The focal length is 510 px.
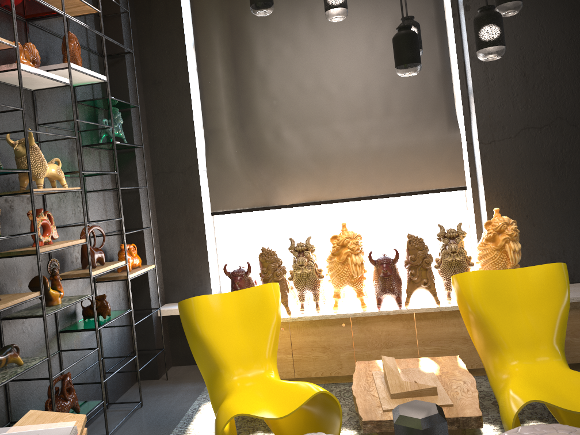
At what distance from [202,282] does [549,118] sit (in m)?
3.13

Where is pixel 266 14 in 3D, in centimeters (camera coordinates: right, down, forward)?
(-125, -1061, 2587)

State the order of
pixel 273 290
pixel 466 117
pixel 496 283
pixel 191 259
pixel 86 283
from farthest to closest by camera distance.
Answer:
pixel 191 259
pixel 466 117
pixel 86 283
pixel 273 290
pixel 496 283

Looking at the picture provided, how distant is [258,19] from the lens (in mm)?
4279

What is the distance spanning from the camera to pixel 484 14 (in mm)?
2163

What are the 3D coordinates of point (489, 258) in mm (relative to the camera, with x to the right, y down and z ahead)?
(1375, 281, 3543)

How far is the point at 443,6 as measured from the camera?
4.12 m

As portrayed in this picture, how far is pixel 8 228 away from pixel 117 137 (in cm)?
152

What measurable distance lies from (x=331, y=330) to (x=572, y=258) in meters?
1.91

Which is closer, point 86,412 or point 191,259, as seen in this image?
point 86,412

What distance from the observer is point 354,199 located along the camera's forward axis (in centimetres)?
431

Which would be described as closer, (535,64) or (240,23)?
(535,64)

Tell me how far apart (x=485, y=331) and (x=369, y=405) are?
0.79 m

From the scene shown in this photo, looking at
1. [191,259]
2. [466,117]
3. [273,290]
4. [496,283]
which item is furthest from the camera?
[191,259]

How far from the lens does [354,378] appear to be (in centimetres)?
311

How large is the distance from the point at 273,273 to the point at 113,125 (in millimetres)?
1597

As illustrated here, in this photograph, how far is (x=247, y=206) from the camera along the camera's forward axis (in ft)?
14.6

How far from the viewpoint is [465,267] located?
3.64 m

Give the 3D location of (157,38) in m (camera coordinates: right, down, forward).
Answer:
(-1.18, -1.59, 4.44)

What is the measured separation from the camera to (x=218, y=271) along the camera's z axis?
4.78 metres

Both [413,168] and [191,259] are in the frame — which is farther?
[191,259]

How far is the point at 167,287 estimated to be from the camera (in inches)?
181

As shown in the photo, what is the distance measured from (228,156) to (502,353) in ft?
8.65
